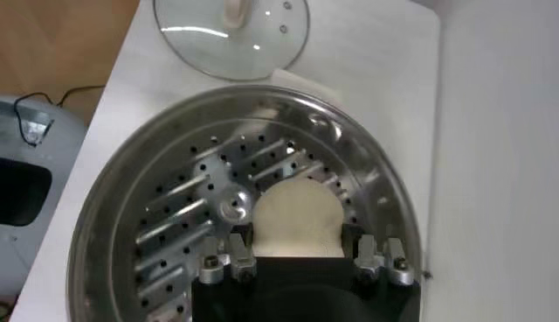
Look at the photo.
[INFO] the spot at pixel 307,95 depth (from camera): 287 millimeters
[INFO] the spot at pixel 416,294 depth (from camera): 144 millimeters
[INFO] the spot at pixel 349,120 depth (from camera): 279 millimeters
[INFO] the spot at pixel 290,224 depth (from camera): 217 millimeters
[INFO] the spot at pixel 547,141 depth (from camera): 375 millimeters
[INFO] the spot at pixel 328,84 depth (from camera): 537 millimeters
